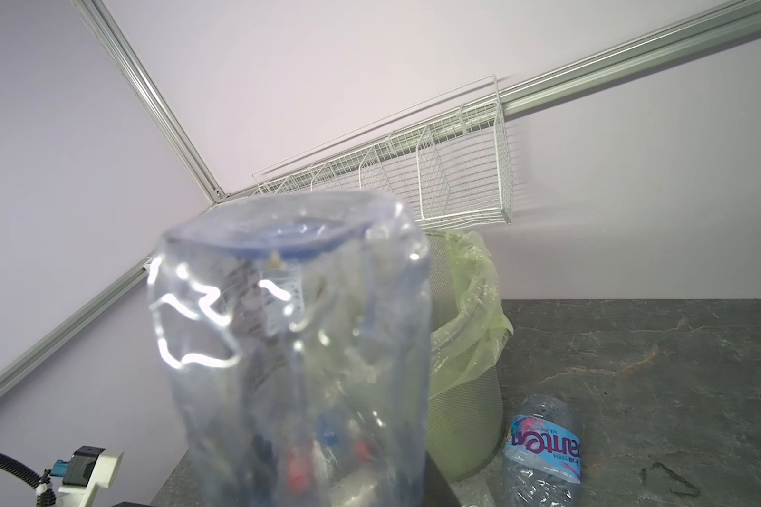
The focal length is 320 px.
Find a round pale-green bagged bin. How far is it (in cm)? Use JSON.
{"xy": [472, 329], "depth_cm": 33.0}
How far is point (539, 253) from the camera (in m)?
0.608
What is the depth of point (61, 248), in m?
0.669
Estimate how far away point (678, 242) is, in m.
0.495
